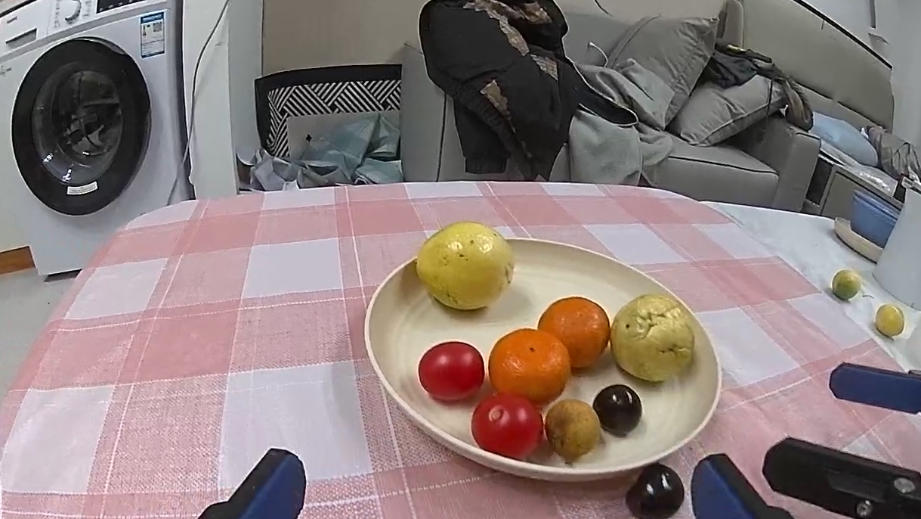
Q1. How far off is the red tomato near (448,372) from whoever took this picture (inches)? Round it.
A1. 8 in.

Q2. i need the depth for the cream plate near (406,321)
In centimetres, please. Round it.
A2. 26 cm.

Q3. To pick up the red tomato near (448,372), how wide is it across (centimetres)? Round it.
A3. 3 cm.

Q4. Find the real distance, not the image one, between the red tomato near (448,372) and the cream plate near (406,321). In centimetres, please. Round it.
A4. 7 cm.

